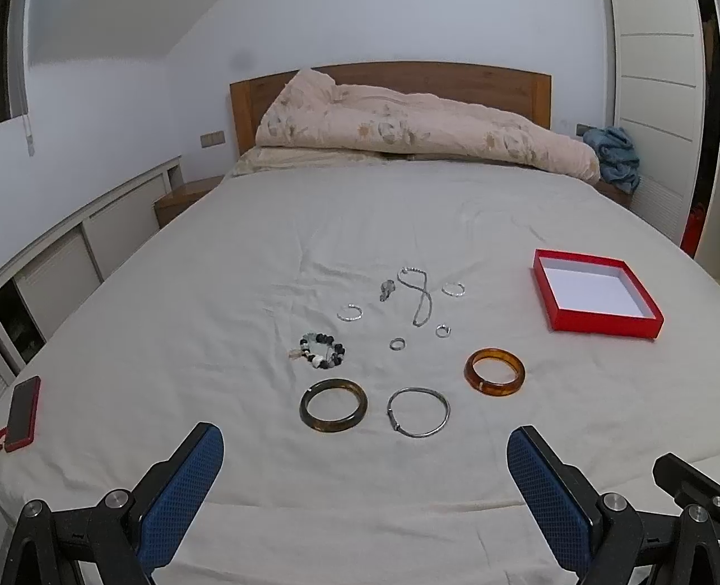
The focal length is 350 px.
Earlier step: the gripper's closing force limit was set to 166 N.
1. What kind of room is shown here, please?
A bedroom.
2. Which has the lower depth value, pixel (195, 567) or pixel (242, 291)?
Pixel (195, 567).
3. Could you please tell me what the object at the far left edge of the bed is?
It is a phone with a red edge.
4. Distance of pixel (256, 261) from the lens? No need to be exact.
~69 centimetres.
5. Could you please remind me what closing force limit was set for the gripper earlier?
The gripper's closing force limit was set to 166 N.
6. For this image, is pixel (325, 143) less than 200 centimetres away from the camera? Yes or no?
Yes.
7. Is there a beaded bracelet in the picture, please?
Yes, there is.
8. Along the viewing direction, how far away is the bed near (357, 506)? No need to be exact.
~26 centimetres.
